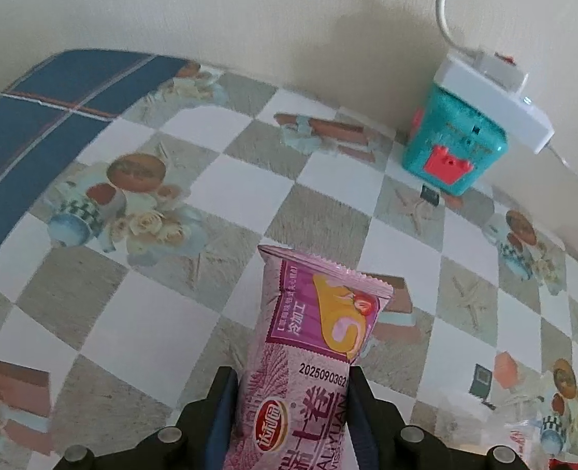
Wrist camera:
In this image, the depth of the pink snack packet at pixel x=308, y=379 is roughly 9.6 cm.
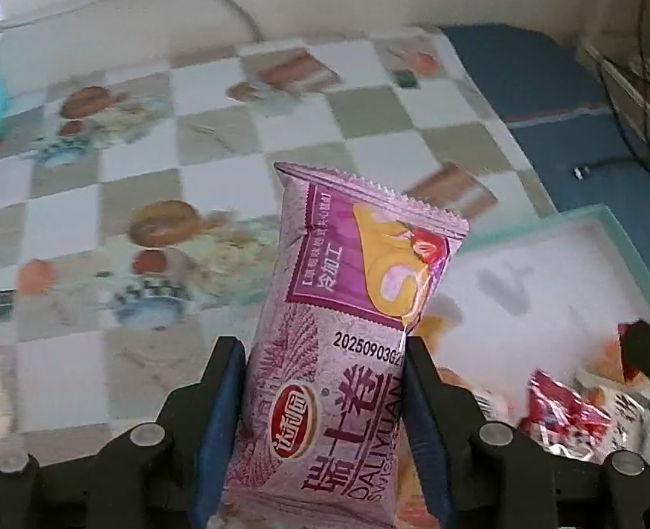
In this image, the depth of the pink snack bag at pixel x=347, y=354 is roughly 10.1 cm.
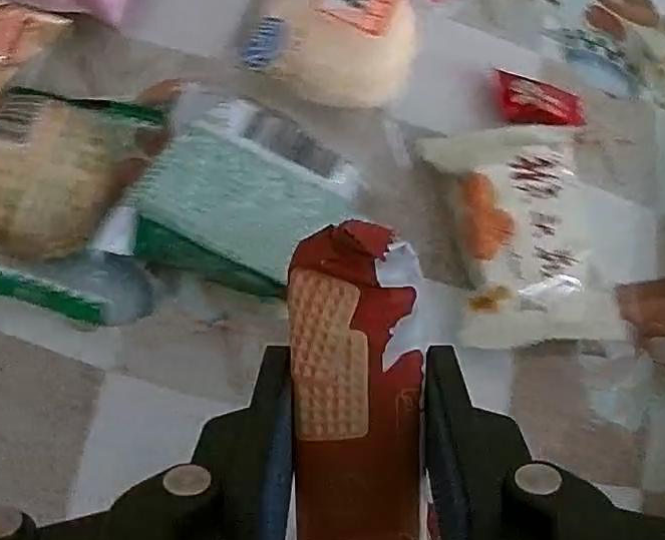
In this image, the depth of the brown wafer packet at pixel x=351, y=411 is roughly 10.6 cm.
